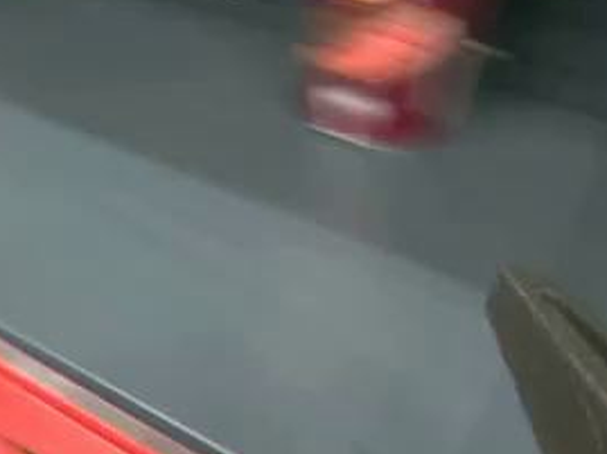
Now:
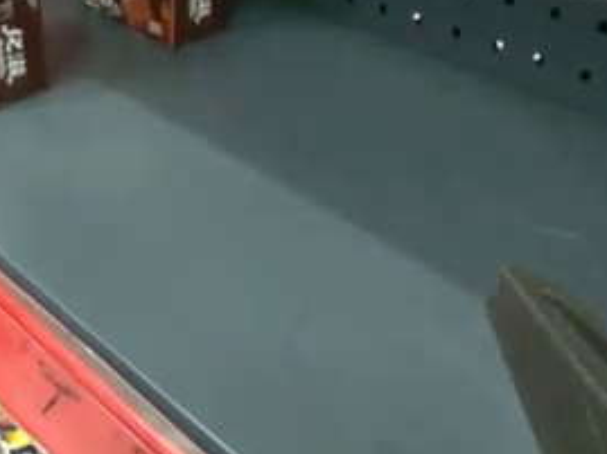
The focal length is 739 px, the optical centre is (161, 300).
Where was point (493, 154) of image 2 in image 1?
[184, 63]
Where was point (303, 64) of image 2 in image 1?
[34, 11]
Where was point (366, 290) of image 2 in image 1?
[68, 167]
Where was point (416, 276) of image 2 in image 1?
[110, 154]
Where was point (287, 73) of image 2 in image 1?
[20, 19]
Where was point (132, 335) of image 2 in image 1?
out of view
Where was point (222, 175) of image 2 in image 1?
out of view
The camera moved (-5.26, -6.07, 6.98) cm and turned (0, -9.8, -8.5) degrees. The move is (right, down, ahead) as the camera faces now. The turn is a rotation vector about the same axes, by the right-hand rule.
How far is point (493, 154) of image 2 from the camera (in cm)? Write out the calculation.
Match in image 1: (184, 63)
Lens distortion: small
Without the rotation = (184, 63) rotated by (0, 9.8, 8.5) degrees = (348, 73)
Parallax in x = 348 - 493 = -145 px
Pixels from centre = 348 - 161 = 187 px
Depth = (focal length * move right - pixels from centre * move ahead) / parallax = (739 * (-5.26) - 187 * 6.98) / (-145) = (-3887.14 - 1305.26) / (-145) = -5192.4 / (-145) = 35.8 cm
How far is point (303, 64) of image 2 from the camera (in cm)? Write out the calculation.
Match in image 1: (34, 11)
Lens distortion: small
Without the rotation = (34, 11) rotated by (0, 9.8, 8.5) degrees = (205, 8)
Parallax in x = 205 - 303 = -98 px
Pixels from centre = 205 - 161 = 44 px
Depth = (focal length * move right - pixels from centre * move ahead) / parallax = (739 * (-5.26) - 44 * 6.98) / (-98) = (-3887.14 - 307.12) / (-98) = -4194.26 / (-98) = 42.8 cm
